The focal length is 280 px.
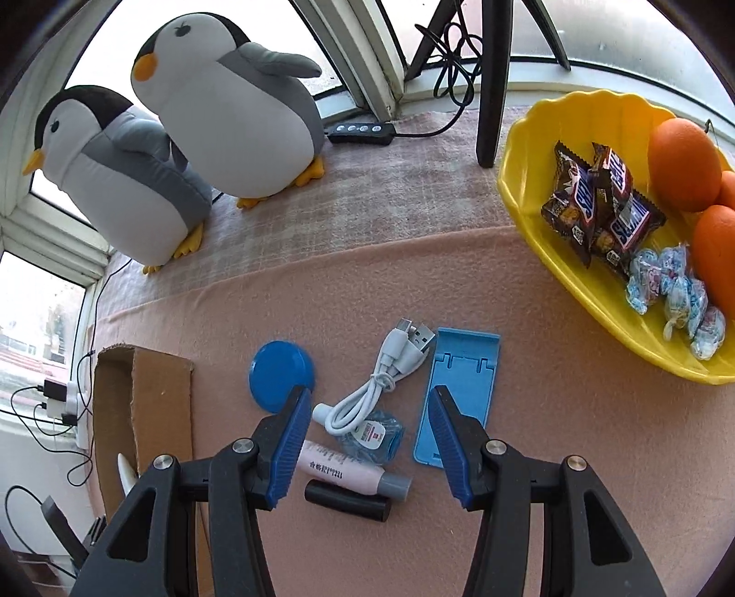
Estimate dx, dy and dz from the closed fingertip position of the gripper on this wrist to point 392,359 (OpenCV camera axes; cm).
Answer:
(1.1, -1.4, 2.2)

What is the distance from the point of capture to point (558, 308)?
138 millimetres

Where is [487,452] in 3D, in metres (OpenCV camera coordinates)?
(0.035, 0.039, 0.072)

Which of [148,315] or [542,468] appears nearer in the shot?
[542,468]

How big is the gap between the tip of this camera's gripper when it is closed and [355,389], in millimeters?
42

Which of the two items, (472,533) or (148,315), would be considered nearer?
(472,533)

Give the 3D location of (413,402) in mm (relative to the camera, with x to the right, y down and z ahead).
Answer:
(25, 47, 155)

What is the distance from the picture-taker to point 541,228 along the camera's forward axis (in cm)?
12.0

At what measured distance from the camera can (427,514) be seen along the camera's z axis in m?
0.133

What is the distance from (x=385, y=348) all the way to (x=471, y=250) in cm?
8.1

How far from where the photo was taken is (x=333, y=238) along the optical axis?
21.0 centimetres

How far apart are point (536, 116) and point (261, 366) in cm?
24.7

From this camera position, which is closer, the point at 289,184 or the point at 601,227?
the point at 601,227

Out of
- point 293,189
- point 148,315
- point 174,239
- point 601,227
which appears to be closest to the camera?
point 601,227

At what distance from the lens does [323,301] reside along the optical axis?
194 millimetres

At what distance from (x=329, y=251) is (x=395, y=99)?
17.8 centimetres

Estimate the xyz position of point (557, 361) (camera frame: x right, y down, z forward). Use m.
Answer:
(0.105, 0.024, 0.132)

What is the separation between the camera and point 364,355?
0.570 feet

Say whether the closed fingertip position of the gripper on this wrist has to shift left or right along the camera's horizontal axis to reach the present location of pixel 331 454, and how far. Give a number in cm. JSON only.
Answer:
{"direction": "left", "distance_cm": 2.2}

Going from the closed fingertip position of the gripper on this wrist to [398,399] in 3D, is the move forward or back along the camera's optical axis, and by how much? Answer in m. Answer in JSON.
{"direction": "forward", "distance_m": 0.030}

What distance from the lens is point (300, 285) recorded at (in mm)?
205

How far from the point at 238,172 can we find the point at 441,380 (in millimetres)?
233

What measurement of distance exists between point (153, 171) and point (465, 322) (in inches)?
12.75

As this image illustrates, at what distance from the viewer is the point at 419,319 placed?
0.167 metres

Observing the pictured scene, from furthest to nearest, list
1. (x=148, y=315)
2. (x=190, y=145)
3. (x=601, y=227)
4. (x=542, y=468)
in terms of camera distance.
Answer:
(x=148, y=315) → (x=190, y=145) → (x=601, y=227) → (x=542, y=468)

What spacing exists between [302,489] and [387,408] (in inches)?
3.30

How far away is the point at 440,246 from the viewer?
174mm
